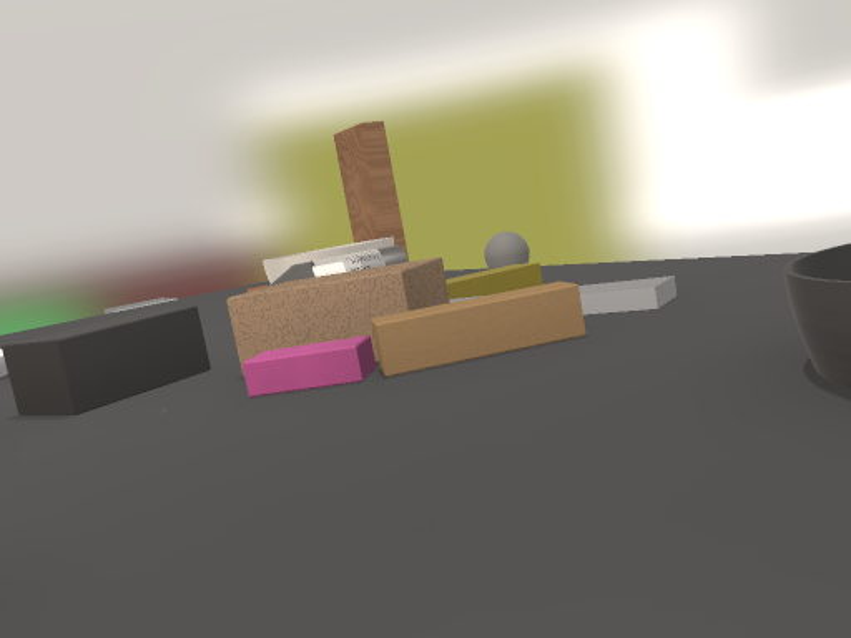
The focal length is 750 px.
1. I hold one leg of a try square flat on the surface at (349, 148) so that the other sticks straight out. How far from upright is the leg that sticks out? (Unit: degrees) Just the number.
90
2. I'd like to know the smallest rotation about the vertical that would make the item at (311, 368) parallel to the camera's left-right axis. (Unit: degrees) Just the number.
10
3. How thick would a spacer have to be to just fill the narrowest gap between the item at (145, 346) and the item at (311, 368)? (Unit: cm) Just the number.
8.5
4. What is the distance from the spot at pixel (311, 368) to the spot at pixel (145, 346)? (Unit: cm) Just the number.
12.5
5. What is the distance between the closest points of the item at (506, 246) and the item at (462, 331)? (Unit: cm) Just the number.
29.2
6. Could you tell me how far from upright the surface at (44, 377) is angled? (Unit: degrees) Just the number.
0
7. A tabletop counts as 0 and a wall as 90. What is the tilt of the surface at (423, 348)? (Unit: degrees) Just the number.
90
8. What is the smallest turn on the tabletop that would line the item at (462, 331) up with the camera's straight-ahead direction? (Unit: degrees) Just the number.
82
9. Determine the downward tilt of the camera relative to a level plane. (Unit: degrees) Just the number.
8
